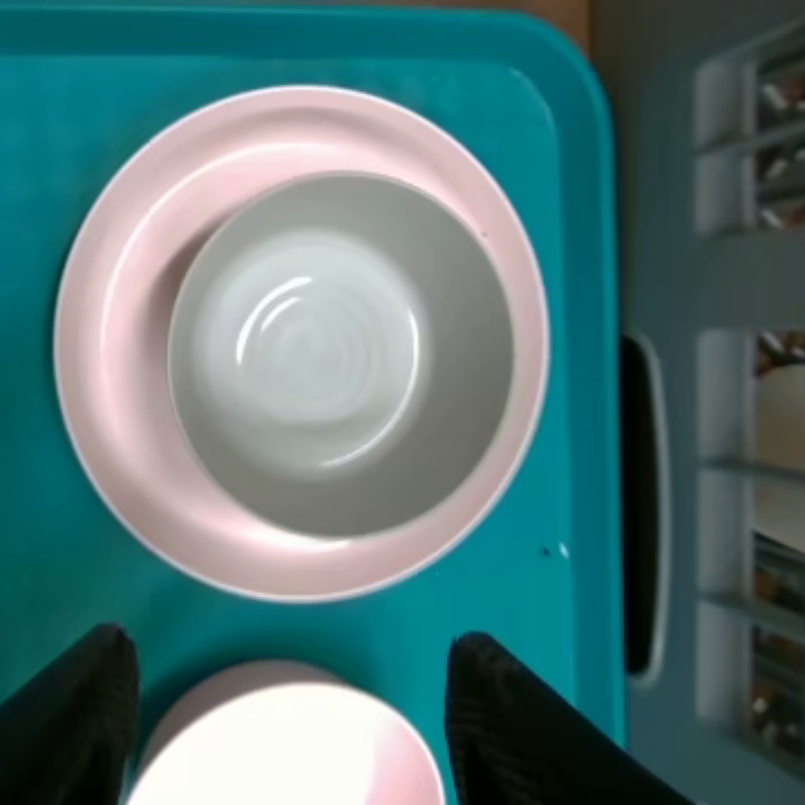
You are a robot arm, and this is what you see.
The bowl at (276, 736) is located 7.5 in from the end effector's fingertips.
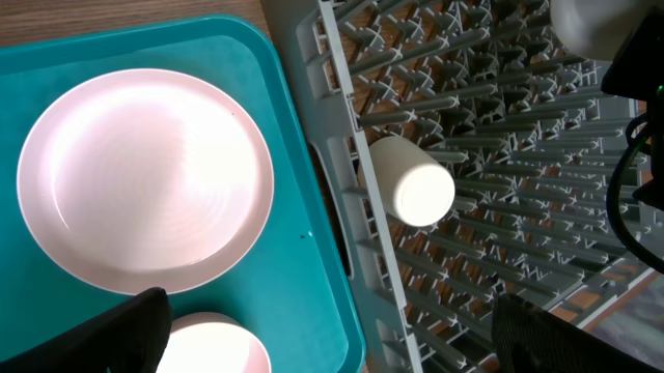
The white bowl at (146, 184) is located 9.9 in from the end effector's fingertips.
